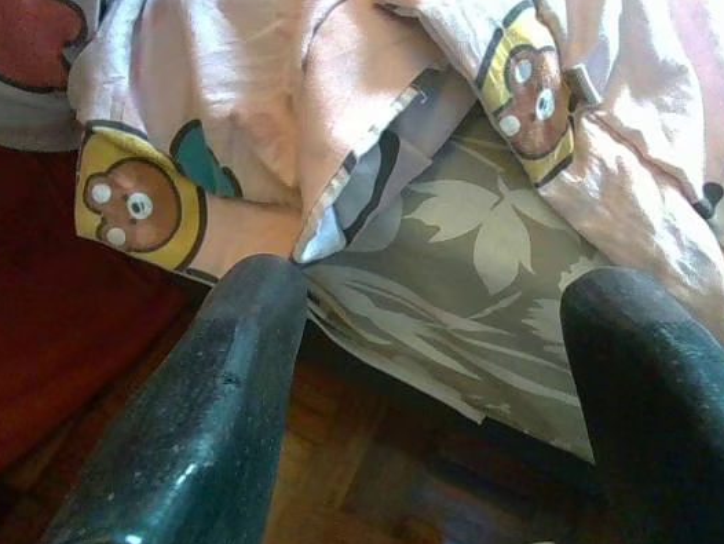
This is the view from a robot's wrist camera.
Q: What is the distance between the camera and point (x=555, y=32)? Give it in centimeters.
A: around 25 cm
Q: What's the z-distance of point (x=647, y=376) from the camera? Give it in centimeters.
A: around 7 cm
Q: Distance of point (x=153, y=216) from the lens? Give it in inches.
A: around 12 in
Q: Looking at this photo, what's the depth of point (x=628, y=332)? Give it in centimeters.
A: around 8 cm
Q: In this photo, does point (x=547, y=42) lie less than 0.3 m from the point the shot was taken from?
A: yes
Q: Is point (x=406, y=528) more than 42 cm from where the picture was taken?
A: yes
